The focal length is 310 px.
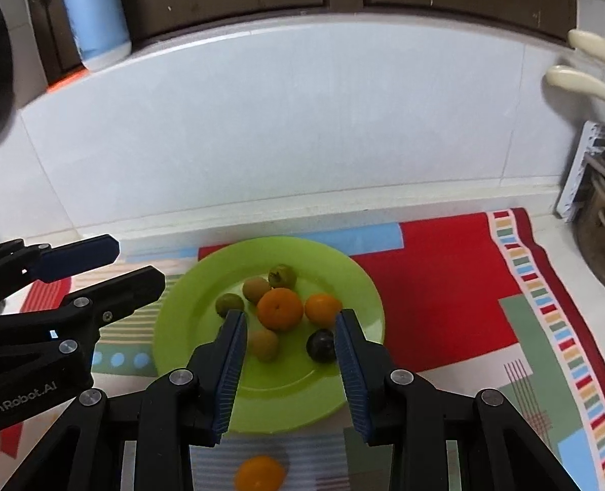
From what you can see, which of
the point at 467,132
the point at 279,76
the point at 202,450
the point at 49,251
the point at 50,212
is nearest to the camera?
the point at 49,251

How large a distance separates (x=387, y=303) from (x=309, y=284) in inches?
3.23

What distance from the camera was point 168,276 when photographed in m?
0.347

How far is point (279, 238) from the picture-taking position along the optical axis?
14.01 inches

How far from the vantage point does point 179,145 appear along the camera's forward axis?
294mm

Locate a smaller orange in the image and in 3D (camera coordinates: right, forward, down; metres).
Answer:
[324,309], at (0.019, 0.271, 0.056)

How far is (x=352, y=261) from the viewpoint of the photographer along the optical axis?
32.2 centimetres

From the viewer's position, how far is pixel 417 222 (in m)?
0.361

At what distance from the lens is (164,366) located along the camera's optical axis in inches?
9.79

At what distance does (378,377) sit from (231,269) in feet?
0.904

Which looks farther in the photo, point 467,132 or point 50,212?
point 50,212

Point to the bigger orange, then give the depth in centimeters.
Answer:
(280,309), 26.8 centimeters

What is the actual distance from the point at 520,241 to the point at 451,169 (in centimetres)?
13.7

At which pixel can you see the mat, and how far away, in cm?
(438, 266), 32.5 cm

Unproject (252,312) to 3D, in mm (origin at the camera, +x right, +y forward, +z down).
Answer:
(-49, 304, 67)

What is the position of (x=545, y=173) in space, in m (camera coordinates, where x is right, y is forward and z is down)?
(0.358, 0.347, -0.100)

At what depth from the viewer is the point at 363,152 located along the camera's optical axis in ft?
1.046

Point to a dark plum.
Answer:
(319, 345)

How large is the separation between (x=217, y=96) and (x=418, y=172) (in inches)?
9.30

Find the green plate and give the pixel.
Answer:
[184, 341]

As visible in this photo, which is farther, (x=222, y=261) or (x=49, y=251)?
(x=222, y=261)

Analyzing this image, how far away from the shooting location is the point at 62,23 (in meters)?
0.218
